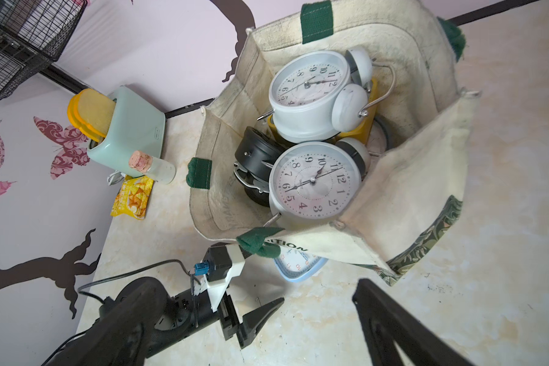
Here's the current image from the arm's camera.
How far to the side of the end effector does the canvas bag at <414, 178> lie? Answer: 5.1 inches to the right
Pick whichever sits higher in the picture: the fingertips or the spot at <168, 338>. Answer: The fingertips
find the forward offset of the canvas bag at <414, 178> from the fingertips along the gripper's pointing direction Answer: 3.5 inches
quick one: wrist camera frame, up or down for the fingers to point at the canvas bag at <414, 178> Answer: Up
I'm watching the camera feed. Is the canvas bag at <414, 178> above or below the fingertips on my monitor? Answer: Above
